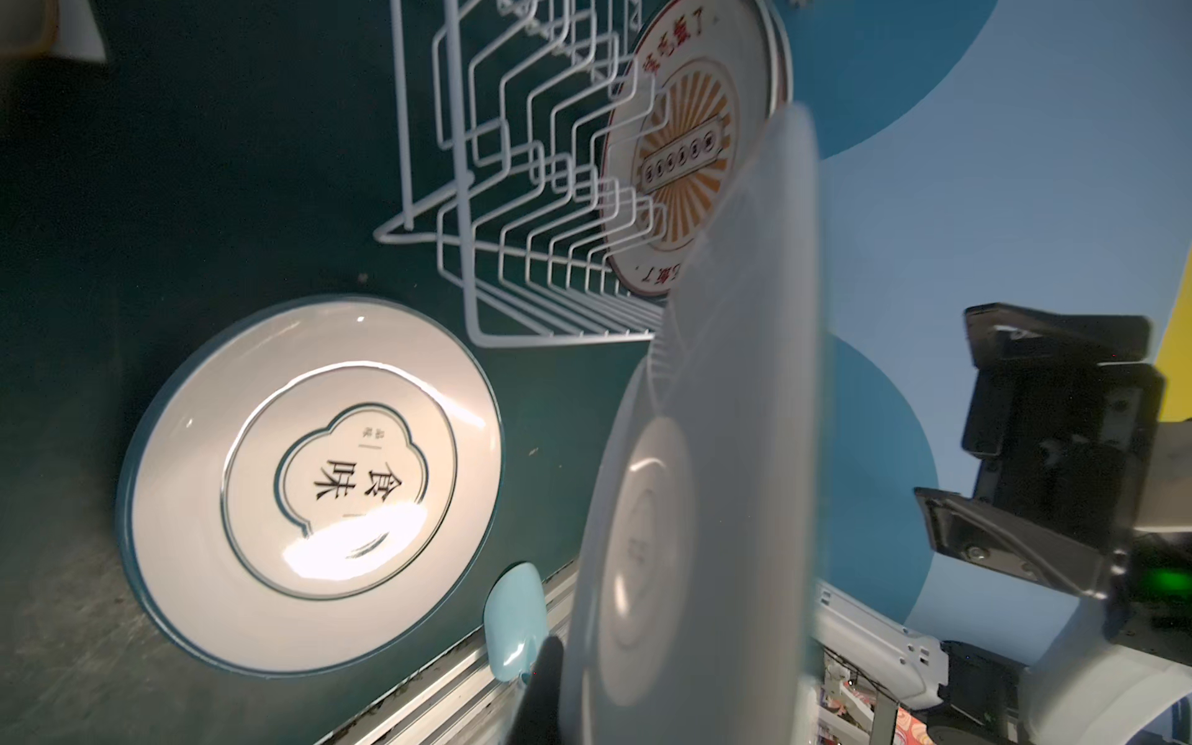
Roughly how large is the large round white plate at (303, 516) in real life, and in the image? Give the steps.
Real span ~ 19.8 cm
Edge pixels: (202, 349), (419, 620)
Apparent span = sqrt((419 - 202)**2 + (620 - 349)**2) = 347 px
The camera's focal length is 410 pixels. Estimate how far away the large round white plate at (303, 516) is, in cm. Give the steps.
Distance = focal length * real span / apparent span = 410 * 19.8 / 347 = 23.4 cm
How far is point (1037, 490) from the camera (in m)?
0.230
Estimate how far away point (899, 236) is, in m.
0.624
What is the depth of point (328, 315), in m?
0.217
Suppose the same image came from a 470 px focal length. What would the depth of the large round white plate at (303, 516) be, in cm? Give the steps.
Distance = focal length * real span / apparent span = 470 * 19.8 / 347 = 26.8 cm
